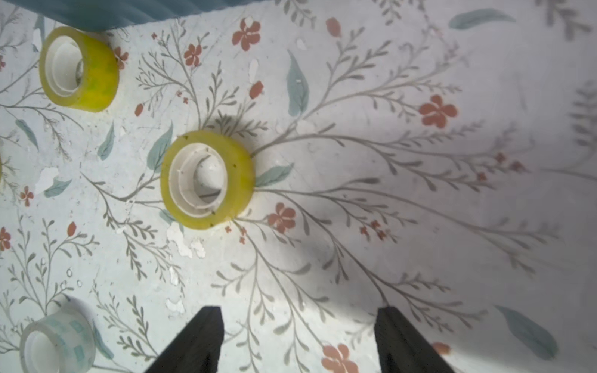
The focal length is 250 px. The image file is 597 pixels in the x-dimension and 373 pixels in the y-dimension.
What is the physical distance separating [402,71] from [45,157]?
0.835ft

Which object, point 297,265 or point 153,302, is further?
point 153,302

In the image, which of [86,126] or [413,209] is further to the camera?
[86,126]

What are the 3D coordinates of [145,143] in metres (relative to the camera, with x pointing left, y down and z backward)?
(0.100, -0.026, -0.162)

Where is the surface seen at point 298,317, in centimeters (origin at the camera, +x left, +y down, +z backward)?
(0.0, 6.6, -13.7)

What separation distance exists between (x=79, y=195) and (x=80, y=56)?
90mm

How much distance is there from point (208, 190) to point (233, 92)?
5.5cm

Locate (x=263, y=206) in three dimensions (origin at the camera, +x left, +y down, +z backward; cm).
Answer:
(2.0, 1.0, -14.0)

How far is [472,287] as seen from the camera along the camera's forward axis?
11.3 centimetres

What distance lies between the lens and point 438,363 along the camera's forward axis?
6.8 centimetres

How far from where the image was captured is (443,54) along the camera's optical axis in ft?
0.364

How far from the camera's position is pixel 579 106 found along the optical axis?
99mm

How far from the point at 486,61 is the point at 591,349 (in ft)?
0.381

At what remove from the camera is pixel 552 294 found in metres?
0.104

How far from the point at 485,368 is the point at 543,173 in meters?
0.082

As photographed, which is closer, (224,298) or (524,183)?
(524,183)

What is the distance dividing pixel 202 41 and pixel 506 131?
0.161 meters

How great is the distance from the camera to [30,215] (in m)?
0.198

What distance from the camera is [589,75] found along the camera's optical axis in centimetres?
9.7

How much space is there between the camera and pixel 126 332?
17.3 cm

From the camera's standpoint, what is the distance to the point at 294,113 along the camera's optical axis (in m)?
0.132
